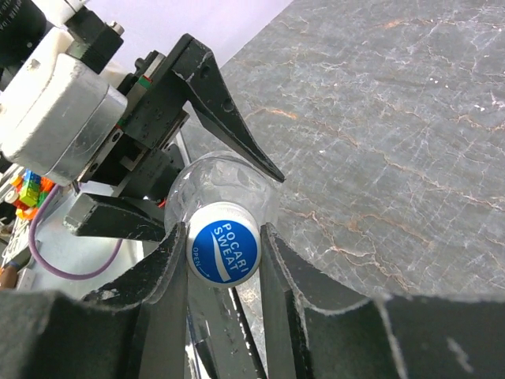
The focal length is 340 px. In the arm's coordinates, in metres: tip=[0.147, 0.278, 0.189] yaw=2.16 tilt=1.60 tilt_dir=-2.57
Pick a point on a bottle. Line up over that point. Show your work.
Bottle: at (230, 219)
Where the gripper would land: (365, 338)
Error right in the picture ≈ 0.010 m, after correcting for the viewing angle (in raw pixels, the point is left of the landing spot)
Error up in the picture ≈ -0.005 m, after correcting for the viewing angle (in raw pixels, the point is above the landing spot)
Picture right, in the arm's axes = (cos(yaw), sin(yaw)) = (cos(2.16), sin(2.16)) = (-0.556, 0.831)
Picture up, in the arm's axes = (-sin(yaw), cos(yaw)) = (-0.831, -0.556)
Move = error right × picture right + error up × picture up = 0.010 × (-0.556, 0.831) + (-0.005) × (-0.831, -0.556) = (-0.001, 0.011) m
Goal = tip + move = (0.147, 0.278) + (-0.001, 0.011) = (0.146, 0.289) m
Distance to move = √((-0.001)² + 0.011²) = 0.011 m
Lined up to begin with (within 0.02 m)? 0.011 < 0.02, so yes
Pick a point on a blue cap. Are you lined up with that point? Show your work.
Blue cap: at (223, 250)
Where the gripper would land: (365, 338)
Error right in the picture ≈ 0.017 m, after correcting for the viewing angle (in raw pixels, the point is left of the landing spot)
Error up in the picture ≈ -0.028 m, after correcting for the viewing angle (in raw pixels, the point is above the landing spot)
Picture right, in the arm's axes = (cos(yaw), sin(yaw)) = (cos(2.16), sin(2.16)) = (-0.556, 0.831)
Picture up, in the arm's axes = (-sin(yaw), cos(yaw)) = (-0.831, -0.556)
Move = error right × picture right + error up × picture up = 0.017 × (-0.556, 0.831) + (-0.028) × (-0.831, -0.556) = (0.014, 0.030) m
Goal = tip + move = (0.147, 0.278) + (0.014, 0.030) = (0.161, 0.308) m
Distance to move = √(0.014² + 0.030²) = 0.033 m
Lined up (within 0.02 m)? 0.033 ≥ 0.02, so no
